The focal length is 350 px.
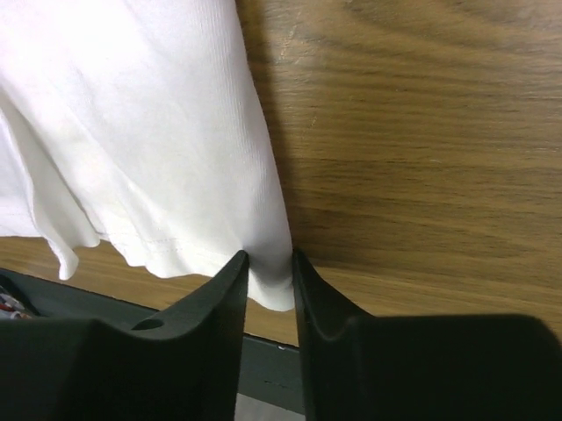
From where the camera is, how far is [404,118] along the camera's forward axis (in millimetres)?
91

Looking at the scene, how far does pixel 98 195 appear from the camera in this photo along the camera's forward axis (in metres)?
0.158

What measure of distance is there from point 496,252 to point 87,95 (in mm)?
147

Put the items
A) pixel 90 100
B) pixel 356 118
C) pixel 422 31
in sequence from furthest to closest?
pixel 90 100
pixel 356 118
pixel 422 31

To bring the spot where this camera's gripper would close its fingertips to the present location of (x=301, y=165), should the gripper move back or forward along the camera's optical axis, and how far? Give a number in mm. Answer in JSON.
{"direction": "back", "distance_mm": 35}

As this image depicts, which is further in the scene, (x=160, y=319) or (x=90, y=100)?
(x=90, y=100)

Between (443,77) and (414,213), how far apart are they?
4.5 cm

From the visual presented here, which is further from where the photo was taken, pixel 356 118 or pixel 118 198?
pixel 118 198

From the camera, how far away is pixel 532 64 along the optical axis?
0.073 m

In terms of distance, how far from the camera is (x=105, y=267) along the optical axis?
23.6 cm

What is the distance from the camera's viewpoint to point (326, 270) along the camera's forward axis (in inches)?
5.87

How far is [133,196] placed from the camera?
14.9 centimetres

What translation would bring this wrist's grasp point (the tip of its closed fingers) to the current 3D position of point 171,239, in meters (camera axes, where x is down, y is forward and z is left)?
(-0.007, 0.010, 0.046)

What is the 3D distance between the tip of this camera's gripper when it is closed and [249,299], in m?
0.056

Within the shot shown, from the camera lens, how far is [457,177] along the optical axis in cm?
9.7

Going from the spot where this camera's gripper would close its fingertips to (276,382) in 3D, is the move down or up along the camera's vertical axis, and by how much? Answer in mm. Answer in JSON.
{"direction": "down", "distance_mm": 116}

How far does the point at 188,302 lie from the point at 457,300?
0.102 m

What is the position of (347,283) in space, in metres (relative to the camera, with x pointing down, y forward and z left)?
(0.031, 0.150, -0.028)

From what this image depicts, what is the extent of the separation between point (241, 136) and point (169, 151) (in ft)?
0.111

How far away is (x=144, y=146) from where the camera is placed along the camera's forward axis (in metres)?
0.125

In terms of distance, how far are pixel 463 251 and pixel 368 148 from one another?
50 mm

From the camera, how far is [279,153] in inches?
4.47

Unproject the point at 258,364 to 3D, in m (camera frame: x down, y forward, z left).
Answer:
(0.115, 0.260, 0.019)

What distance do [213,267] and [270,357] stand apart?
4.36 inches

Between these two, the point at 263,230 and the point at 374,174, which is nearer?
the point at 374,174

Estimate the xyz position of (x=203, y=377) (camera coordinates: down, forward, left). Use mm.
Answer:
(32, 67, 16)

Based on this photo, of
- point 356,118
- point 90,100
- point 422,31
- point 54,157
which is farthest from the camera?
point 54,157
